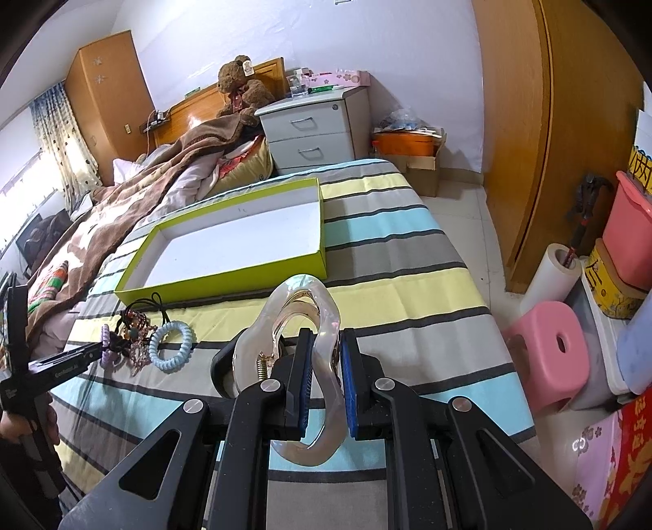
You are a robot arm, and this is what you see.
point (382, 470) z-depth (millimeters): 111
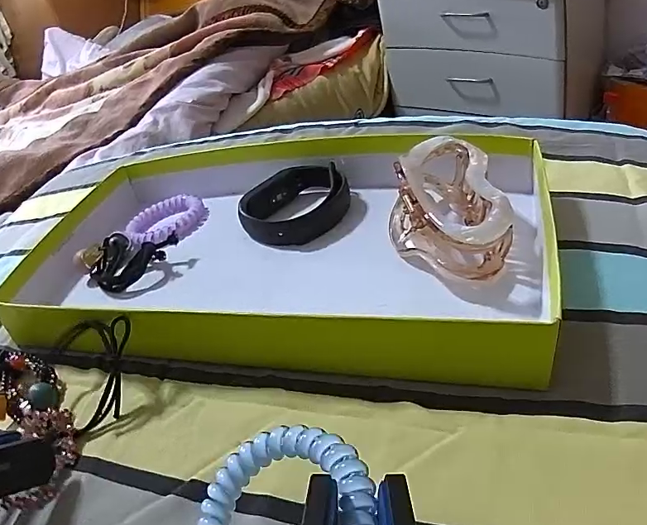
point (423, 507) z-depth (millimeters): 139
